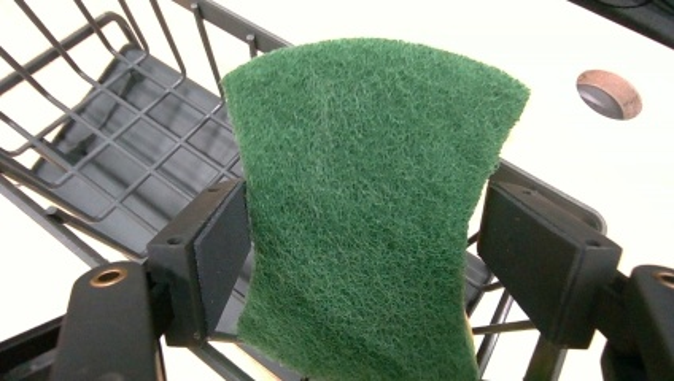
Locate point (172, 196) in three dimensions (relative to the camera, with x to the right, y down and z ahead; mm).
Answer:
(-94, 3, 199)

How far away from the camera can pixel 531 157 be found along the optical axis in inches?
9.24

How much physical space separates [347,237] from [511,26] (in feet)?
0.954

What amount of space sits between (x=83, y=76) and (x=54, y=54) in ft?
0.061

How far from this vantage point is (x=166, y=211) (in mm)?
194

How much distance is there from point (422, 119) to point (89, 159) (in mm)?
195

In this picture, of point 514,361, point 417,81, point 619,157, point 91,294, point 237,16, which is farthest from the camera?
point 619,157

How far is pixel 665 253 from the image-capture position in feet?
0.699

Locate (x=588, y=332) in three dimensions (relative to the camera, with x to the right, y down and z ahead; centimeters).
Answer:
(4.9, 2.8, 6.6)

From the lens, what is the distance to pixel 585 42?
0.949 ft

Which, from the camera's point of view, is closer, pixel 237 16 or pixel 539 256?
pixel 539 256

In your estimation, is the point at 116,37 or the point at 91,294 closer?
the point at 91,294

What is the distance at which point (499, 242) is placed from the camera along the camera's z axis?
0.085 meters

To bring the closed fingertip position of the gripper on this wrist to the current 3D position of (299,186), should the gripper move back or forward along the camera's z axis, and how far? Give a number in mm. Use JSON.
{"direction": "back", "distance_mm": 26}

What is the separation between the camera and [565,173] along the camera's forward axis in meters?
0.232

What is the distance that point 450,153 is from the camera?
0.081 metres

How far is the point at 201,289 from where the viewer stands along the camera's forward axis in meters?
0.067

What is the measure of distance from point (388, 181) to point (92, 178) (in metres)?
0.187

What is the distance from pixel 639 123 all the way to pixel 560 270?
0.273 m

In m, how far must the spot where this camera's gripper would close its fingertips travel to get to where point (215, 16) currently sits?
0.109

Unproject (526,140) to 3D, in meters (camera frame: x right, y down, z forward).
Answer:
(0.133, -0.035, 0.240)

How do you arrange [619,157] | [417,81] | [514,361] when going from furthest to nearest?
1. [619,157]
2. [514,361]
3. [417,81]

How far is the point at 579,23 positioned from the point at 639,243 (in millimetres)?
200

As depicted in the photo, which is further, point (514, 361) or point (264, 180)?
point (514, 361)

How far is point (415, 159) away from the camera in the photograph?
82 millimetres

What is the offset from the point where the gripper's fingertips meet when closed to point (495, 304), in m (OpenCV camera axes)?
(0.079, 0.057, 0.078)

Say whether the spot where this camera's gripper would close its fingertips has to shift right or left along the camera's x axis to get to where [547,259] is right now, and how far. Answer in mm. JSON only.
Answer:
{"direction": "right", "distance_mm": 34}
